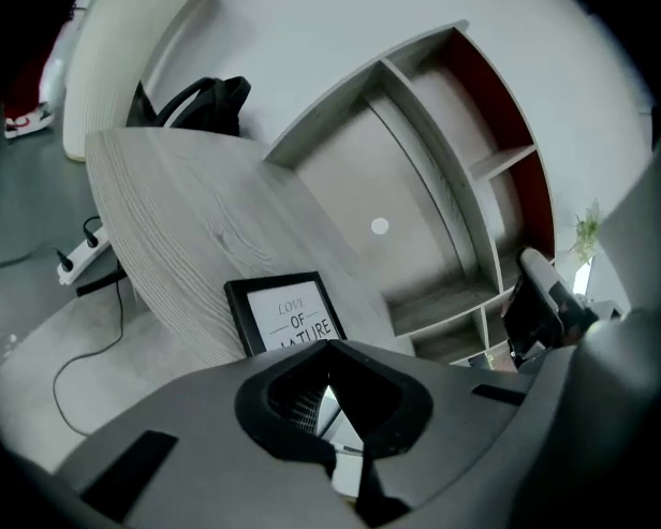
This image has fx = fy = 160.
1. how far away is point (352, 274) from point (385, 160)
Give it in centimetres.
30.6 cm.
2. Which one is less deep in the scene, point (319, 209) or point (377, 281)?
Point (319, 209).
3. Depth of point (325, 219) from the viewer in centimetres?
42.6 cm.
